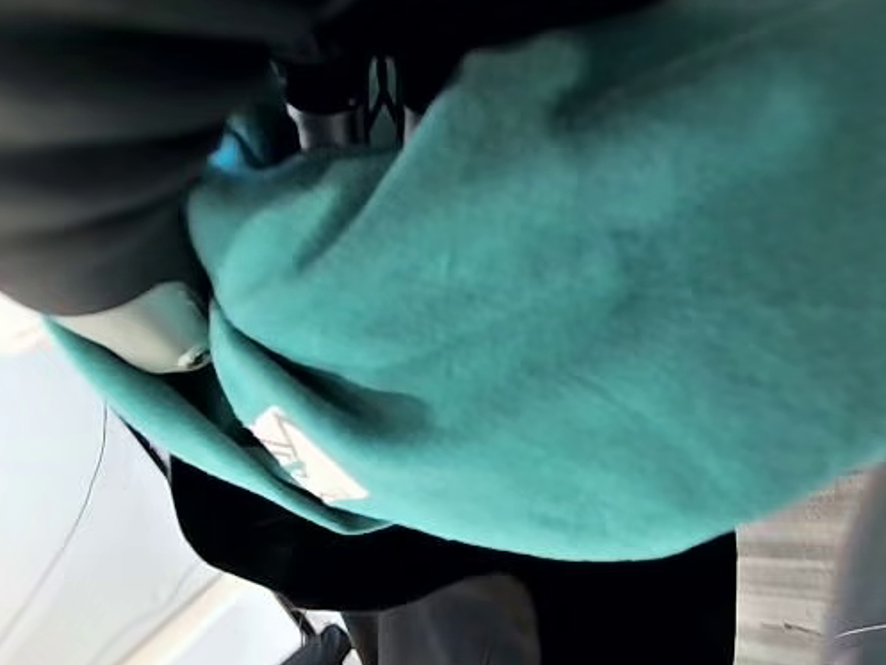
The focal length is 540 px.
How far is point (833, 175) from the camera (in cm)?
5.3
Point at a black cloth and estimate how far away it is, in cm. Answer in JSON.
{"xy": [43, 72], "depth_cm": 4.7}
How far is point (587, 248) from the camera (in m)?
0.060
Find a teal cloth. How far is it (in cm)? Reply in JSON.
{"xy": [653, 286], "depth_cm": 6.0}
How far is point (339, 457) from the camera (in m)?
0.080
